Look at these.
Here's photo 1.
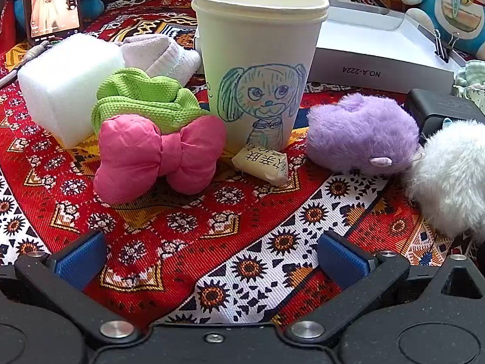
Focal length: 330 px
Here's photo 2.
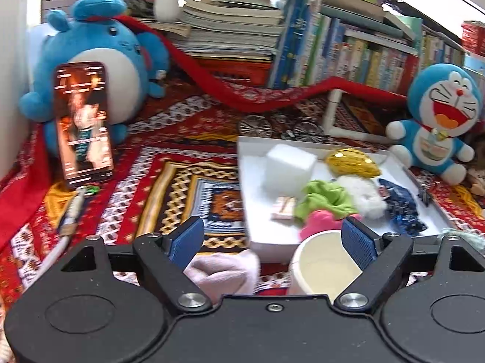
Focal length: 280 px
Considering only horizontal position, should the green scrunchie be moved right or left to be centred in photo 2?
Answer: Left
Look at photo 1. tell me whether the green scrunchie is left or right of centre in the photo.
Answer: Left
